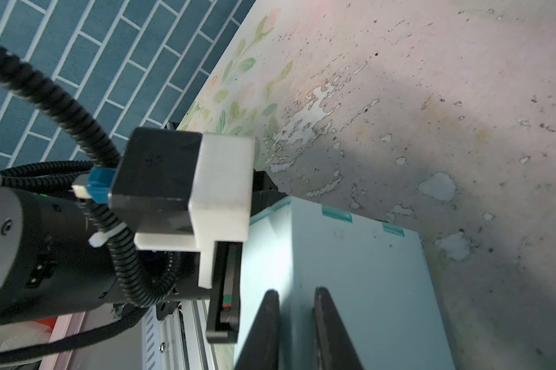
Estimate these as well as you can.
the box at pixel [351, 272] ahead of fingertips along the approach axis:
18 mm
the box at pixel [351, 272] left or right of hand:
right
